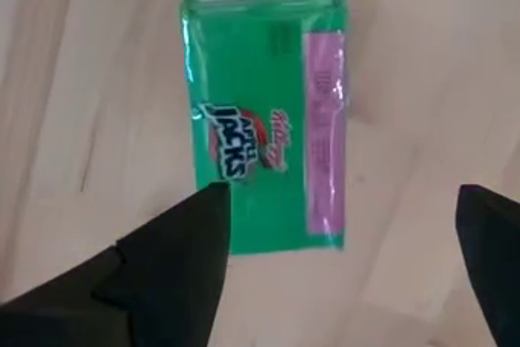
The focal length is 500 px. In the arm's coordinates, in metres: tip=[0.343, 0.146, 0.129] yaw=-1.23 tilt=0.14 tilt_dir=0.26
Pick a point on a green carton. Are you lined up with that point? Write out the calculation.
Green carton: pixel (268, 124)
Where the gripper would land: (342, 173)
Gap right in the picture ≈ -0.019 m
Gap up in the picture ≈ 0.014 m
Picture right, in the arm's axes = (cos(yaw), sin(yaw)) = (cos(-1.23), sin(-1.23)) = (0.334, -0.942)
Picture up, in the arm's axes = (-sin(yaw), cos(yaw)) = (0.942, 0.334)
Move = gap right · picture right + gap up · picture up = -0.019 · (0.334, -0.942) + 0.014 · (0.942, 0.334) = (0.007, 0.023) m
Goal = tip + move = (0.343, 0.146) + (0.007, 0.023) = (0.350, 0.169) m
Length of the move = √(0.007² + 0.023²) = 0.024 m
Lined up (within 0.02 m)? 0.024 ≥ 0.02, so no
